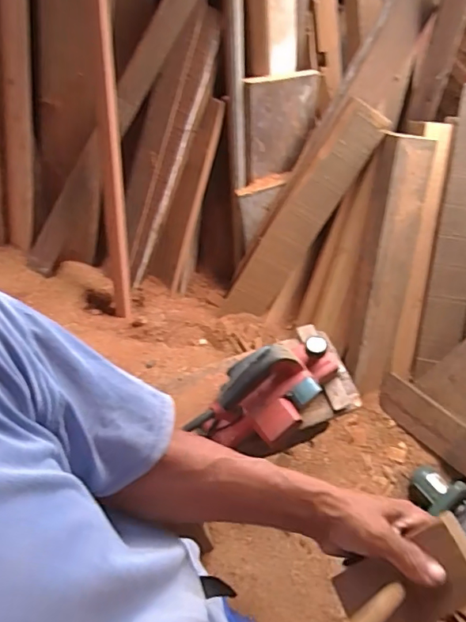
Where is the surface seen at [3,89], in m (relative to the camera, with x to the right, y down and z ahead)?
(-0.454, -0.459, 1.087)

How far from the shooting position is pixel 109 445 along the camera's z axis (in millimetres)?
417

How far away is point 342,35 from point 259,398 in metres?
1.144

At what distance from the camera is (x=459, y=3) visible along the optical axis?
101.7 cm

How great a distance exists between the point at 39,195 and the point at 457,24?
42.18 inches

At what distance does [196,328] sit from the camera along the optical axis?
1.415 meters

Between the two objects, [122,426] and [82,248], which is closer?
[122,426]

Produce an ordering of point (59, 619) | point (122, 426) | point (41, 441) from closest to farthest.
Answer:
1. point (59, 619)
2. point (41, 441)
3. point (122, 426)

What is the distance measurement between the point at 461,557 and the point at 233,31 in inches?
41.59

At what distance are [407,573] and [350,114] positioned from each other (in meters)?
1.034

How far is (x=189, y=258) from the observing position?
4.739 ft

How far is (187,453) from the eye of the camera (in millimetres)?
483

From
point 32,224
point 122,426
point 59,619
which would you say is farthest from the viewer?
point 32,224

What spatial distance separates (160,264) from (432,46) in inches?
35.17

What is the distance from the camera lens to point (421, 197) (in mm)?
1167

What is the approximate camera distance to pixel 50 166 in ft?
4.033

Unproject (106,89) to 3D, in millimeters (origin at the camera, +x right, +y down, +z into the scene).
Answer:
(-247, -462, 1059)

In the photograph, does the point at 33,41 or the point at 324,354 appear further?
the point at 33,41

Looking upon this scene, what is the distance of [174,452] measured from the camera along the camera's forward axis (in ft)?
1.579

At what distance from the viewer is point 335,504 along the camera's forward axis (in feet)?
1.454

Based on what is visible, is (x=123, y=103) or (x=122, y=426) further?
(x=123, y=103)

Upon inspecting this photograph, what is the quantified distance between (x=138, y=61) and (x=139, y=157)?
21.4 centimetres

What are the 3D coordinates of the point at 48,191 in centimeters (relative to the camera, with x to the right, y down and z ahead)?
(-42.9, -29.5, 127.2)
